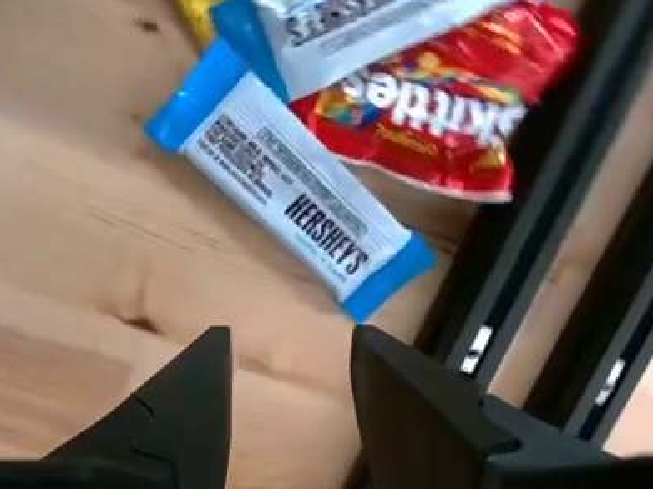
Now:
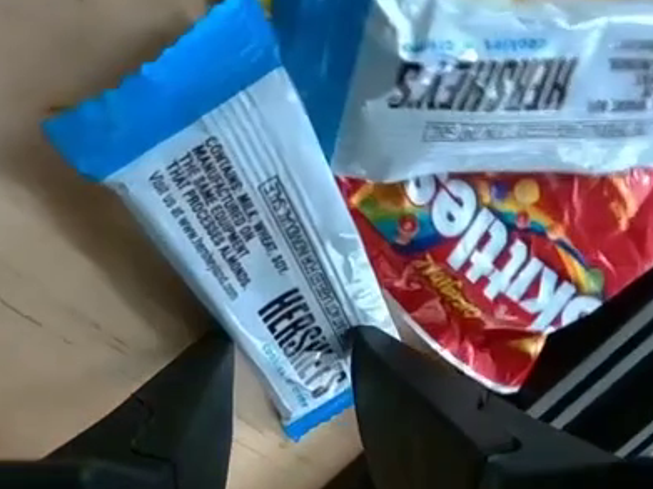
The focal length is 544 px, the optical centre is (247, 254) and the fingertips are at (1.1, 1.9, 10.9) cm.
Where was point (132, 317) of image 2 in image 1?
[216, 225]
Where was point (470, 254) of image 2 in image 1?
[406, 112]
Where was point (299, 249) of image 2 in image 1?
[295, 168]
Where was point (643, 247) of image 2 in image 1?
[538, 59]
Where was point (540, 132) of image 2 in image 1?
[395, 18]
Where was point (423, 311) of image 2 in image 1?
[398, 163]
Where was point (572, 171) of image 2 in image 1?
[442, 30]
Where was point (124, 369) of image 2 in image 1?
[221, 260]
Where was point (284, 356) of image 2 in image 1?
[313, 241]
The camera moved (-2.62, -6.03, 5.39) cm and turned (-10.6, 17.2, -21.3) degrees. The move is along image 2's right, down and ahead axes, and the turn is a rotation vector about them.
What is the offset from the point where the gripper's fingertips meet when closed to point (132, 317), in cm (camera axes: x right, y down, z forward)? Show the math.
In image 1: (216, 225)
Lens distortion: small
Without the rotation = (216, 225) rotated by (10.6, -17.2, 21.3) degrees = (78, 76)
Shift in y = 76 - 317 = -241 px
Pixels from centre = 76 - 254 = -178 px
Depth = (focal length * move down - pixels from centre * move ahead) / shift = (544 * (-6.03) - (-178) * 5.39) / (-241) = (-3280.32 - (-959.42)) / (-241) = -2320.9 / (-241) = 9.6 cm
Right of the camera = (x - centre x) * depth / focal length = (132 - 247) * 9.6 / 544 = -2.0 cm
Down from the camera = (y - centre y) * depth / focal length = (317 - 254) * 9.6 / 544 = 1.1 cm
Offset = (right, down, depth) - fingertips = (-2.0, 1.1, 9.6) - (1.1, 1.9, 10.9) = (-3.1, -0.8, -1.3) cm
Between the fingers? maybe
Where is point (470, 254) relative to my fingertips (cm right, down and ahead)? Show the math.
In image 1: (406, 112)
Lens distortion: small
Without the rotation = (406, 112) rotated by (10.6, -17.2, 21.3) degrees = (305, 50)
Shift in y = 50 - 254 = -204 px
Pixels from centre = 50 - 254 = -204 px
Depth = (focal length * move down - pixels from centre * move ahead) / shift = (544 * (-6.03) - (-204) * 5.39) / (-204) = (-3280.32 - (-1099.56)) / (-204) = -2180.76 / (-204) = 10.7 cm
Right of the camera = (x - centre x) * depth / focal length = (470 - 247) * 10.7 / 544 = 4.4 cm
Down from the camera = (y - centre y) * depth / focal length = (254 - 254) * 10.7 / 544 = 0.0 cm
Offset = (right, down, depth) - fingertips = (4.4, 0.0, 10.7) - (1.1, 1.9, 10.9) = (3.3, -1.9, -0.2) cm
Between the fingers? no
